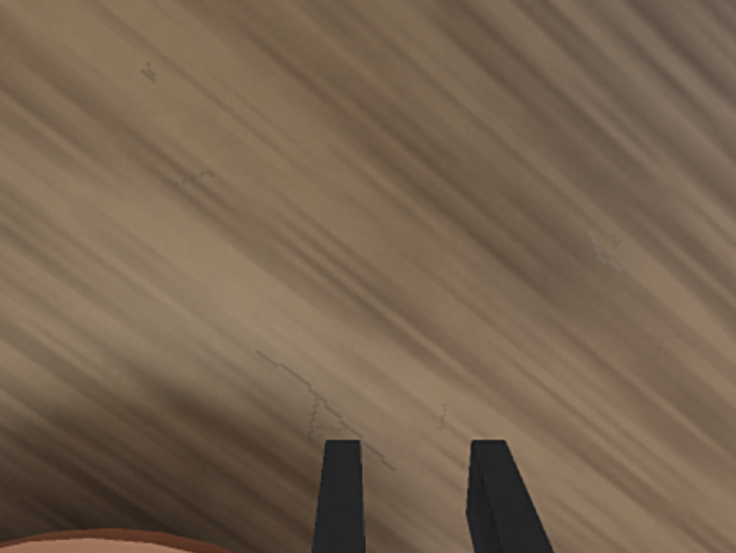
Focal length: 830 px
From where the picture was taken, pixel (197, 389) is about 15.1 centimeters away.
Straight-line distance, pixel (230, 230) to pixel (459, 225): 3.9 centimeters.
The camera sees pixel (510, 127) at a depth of 13.4 centimeters.
